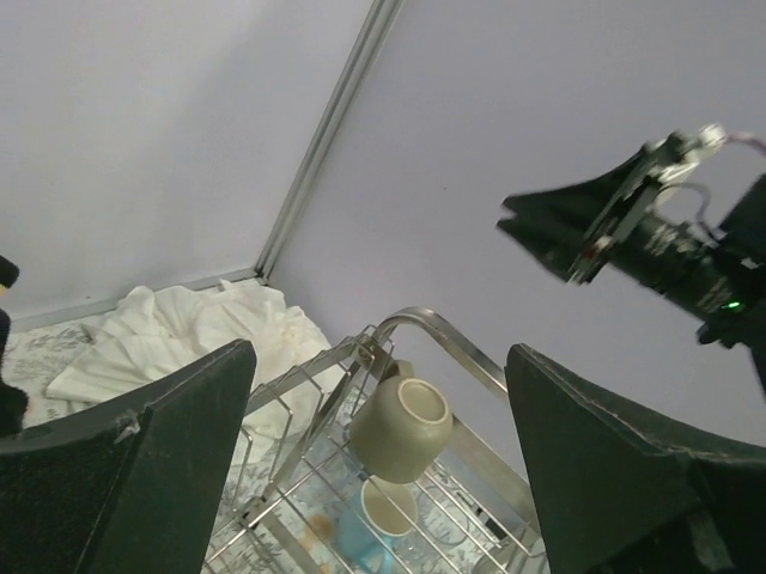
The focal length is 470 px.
the mug at (400,429) L-R distance from jaws = Right 13 mm.
the mug at (400,429) axial distance ahead of gripper = 45 mm.
